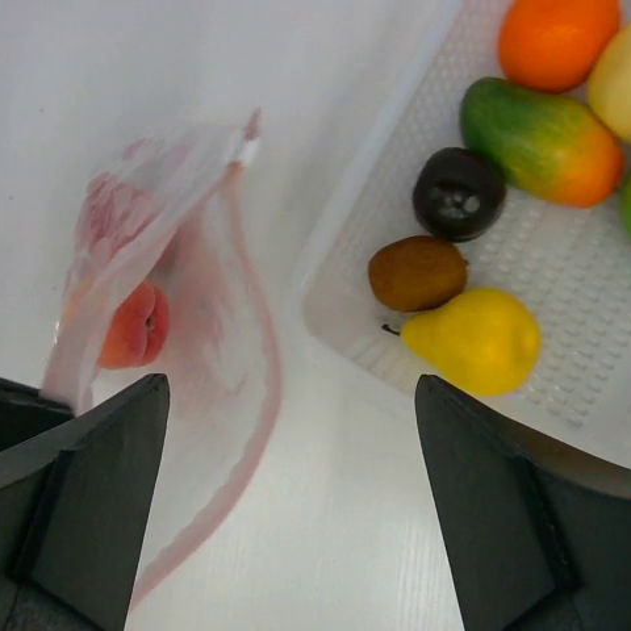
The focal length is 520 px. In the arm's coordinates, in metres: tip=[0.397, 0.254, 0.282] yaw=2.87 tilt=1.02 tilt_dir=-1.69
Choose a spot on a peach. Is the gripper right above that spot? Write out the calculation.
Peach: at (137, 334)
Going straight down, the gripper lands at: (361, 389)
Error right in the picture ~ -0.171 m
Error up in the picture ~ 0.043 m
Picture right, in the arm's axes = (cos(yaw), sin(yaw)) = (cos(2.87), sin(2.87)) = (-0.963, 0.268)
Picture up, in the arm's axes = (-sin(yaw), cos(yaw)) = (-0.268, -0.963)
Move = error right * picture right + error up * picture up = -0.171 * (-0.963, 0.268) + 0.043 * (-0.268, -0.963) = (0.153, -0.087) m
New position = tip + move = (0.397, 0.254) + (0.153, -0.087) = (0.550, 0.167) m
Distance to move = sqrt(0.153**2 + (-0.087)**2) = 0.176 m
Lined up (within 0.02 m)? 0.176 >= 0.02, so no
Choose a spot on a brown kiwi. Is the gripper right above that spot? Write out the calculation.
Brown kiwi: at (417, 272)
Going straight down, the gripper lands at: (361, 389)
Error right in the picture ~ 0.036 m
Error up in the picture ~ 0.077 m
Picture right, in the arm's axes = (cos(yaw), sin(yaw)) = (cos(2.87), sin(2.87)) = (-0.963, 0.268)
Picture up, in the arm's axes = (-sin(yaw), cos(yaw)) = (-0.268, -0.963)
Move = error right * picture right + error up * picture up = 0.036 * (-0.963, 0.268) + 0.077 * (-0.268, -0.963) = (-0.055, -0.065) m
New position = tip + move = (0.397, 0.254) + (-0.055, -0.065) = (0.342, 0.189) m
Distance to move = sqrt((-0.055)**2 + (-0.065)**2) = 0.085 m
Lined up (within 0.02 m)? 0.085 >= 0.02, so no
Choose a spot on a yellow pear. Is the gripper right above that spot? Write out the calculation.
Yellow pear: at (481, 338)
Going straight down, the gripper lands at: (361, 389)
Error right in the picture ~ 0.073 m
Error up in the picture ~ 0.031 m
Picture right, in the arm's axes = (cos(yaw), sin(yaw)) = (cos(2.87), sin(2.87)) = (-0.963, 0.268)
Picture up, in the arm's axes = (-sin(yaw), cos(yaw)) = (-0.268, -0.963)
Move = error right * picture right + error up * picture up = 0.073 * (-0.963, 0.268) + 0.031 * (-0.268, -0.963) = (-0.079, -0.010) m
New position = tip + move = (0.397, 0.254) + (-0.079, -0.010) = (0.318, 0.244) m
Distance to move = sqrt((-0.079)**2 + (-0.010)**2) = 0.080 m
Lined up (within 0.02 m)? 0.080 >= 0.02, so no
